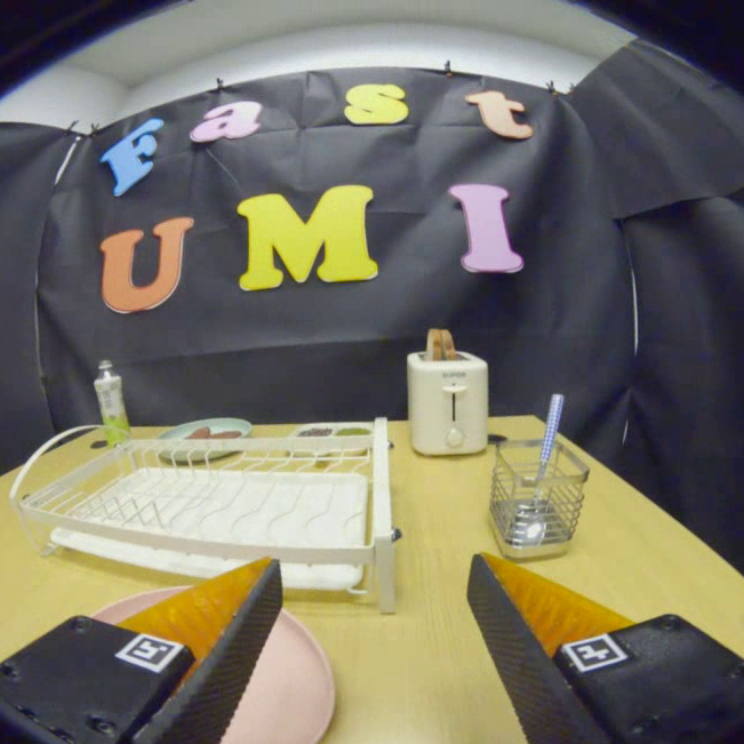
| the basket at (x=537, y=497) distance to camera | 13.4 inches |
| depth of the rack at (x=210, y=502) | 17.3 inches |
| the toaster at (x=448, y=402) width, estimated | 5.1 inches |
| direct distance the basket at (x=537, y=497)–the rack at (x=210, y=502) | 15.6 inches |
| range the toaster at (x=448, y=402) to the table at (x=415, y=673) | 18.1 inches |
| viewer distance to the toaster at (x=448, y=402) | 22.9 inches |
